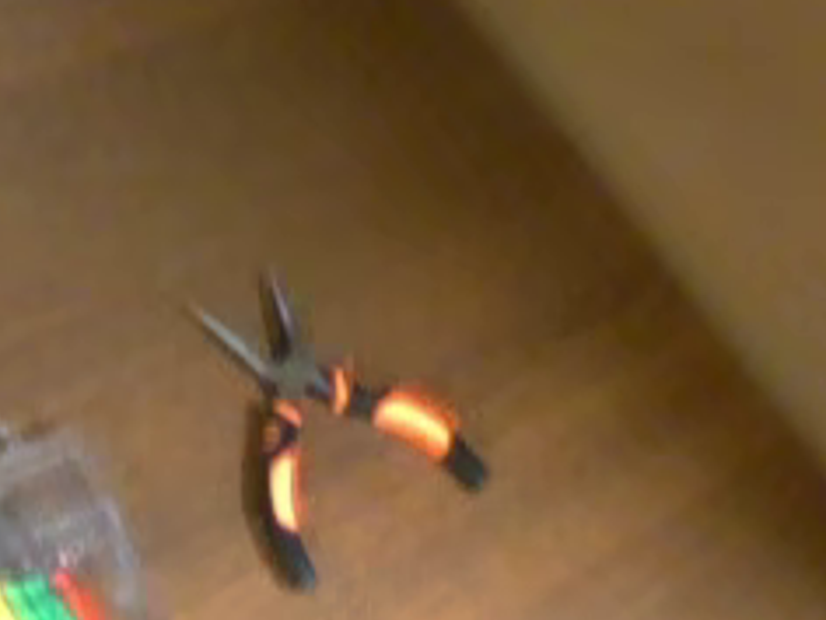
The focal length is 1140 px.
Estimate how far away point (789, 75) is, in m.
0.543
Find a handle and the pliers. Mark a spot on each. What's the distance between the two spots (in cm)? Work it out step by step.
Handle: at (397, 411), depth ≈ 56.5 cm
Pliers: at (306, 380), depth ≈ 56.7 cm
Difference across the image ≈ 4.8 cm
Depth difference = 56.7 - 56.5 = 0.2 cm
Distance = sqrt(difference across the image^2 + depth difference^2) = sqrt(4.8^2 + 0.2^2) = 4.8 cm
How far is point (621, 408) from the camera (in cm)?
60.9
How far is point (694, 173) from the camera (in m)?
0.617
